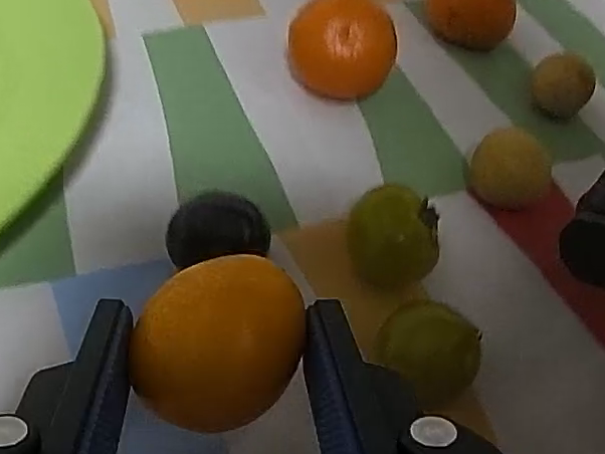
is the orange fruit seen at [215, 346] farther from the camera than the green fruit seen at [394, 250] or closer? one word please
closer
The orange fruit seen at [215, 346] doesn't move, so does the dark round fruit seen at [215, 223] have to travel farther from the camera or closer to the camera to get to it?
closer
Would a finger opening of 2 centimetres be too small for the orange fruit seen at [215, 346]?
yes
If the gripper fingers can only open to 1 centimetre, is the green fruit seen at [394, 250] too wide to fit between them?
yes
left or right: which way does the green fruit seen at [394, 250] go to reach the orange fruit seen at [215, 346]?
left
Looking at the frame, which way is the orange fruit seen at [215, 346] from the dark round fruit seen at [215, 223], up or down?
down
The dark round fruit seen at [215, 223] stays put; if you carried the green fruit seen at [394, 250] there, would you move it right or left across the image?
left
